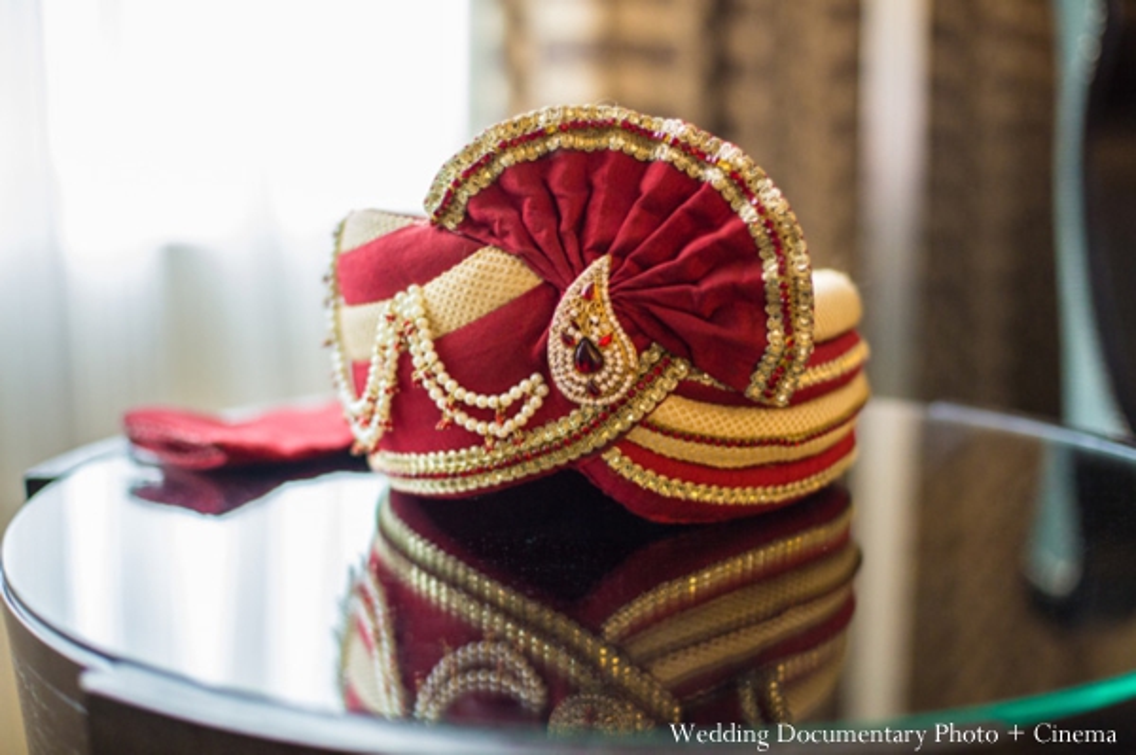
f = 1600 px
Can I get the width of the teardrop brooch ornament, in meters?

approximately 0.037 m

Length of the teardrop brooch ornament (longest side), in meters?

approximately 0.063 m

